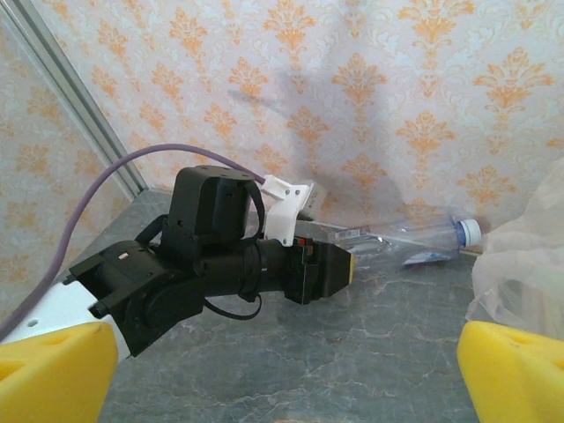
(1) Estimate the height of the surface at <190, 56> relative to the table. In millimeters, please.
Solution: 254
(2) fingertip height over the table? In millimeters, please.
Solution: 302
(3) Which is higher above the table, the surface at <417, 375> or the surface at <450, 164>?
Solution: surface at <450, 164>
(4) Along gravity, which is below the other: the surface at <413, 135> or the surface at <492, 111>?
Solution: surface at <413, 135>
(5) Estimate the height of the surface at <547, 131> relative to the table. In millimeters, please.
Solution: 172
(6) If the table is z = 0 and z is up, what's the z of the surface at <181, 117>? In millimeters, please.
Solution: 160
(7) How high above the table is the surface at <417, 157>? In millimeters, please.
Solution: 127
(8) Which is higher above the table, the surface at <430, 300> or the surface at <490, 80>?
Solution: surface at <490, 80>
